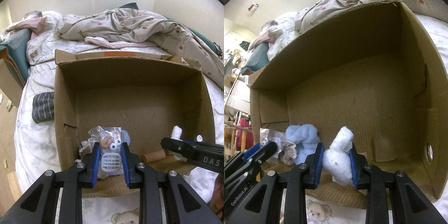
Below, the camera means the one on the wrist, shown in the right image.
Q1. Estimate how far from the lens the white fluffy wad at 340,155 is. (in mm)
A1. 95 mm

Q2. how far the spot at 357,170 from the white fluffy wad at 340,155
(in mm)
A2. 26 mm

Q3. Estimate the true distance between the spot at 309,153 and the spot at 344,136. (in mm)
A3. 114 mm

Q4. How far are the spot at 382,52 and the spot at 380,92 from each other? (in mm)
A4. 67 mm

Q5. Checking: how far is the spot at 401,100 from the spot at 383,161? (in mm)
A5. 97 mm

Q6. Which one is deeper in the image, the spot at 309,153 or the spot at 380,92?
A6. the spot at 309,153

